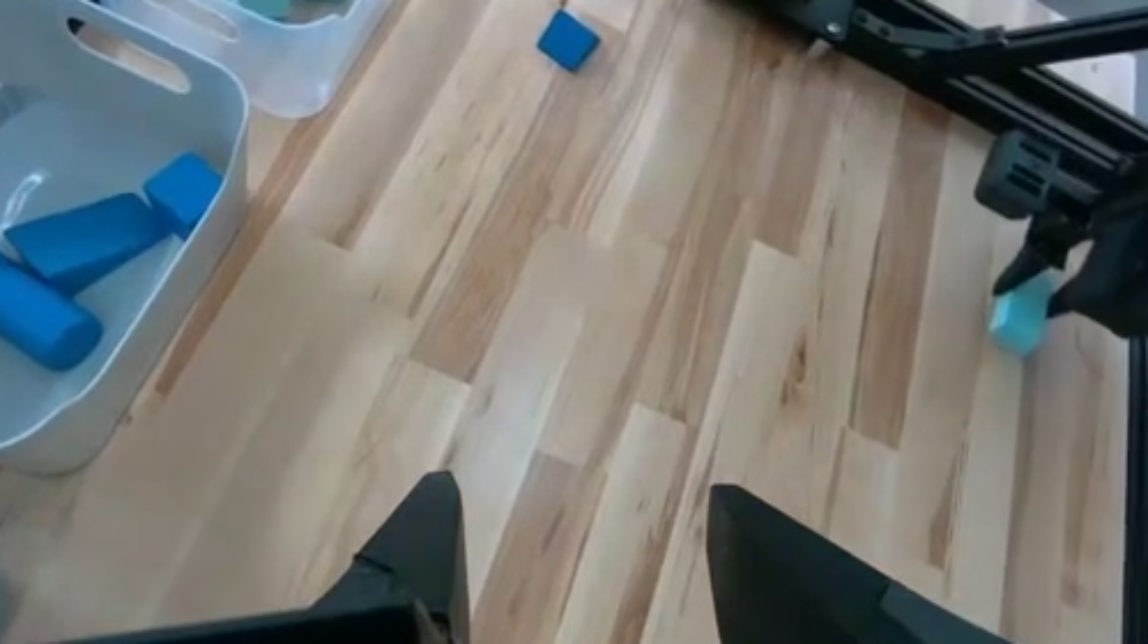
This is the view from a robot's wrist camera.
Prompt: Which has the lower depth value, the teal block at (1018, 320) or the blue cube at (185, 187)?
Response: The blue cube

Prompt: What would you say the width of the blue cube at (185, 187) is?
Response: 1.3 in

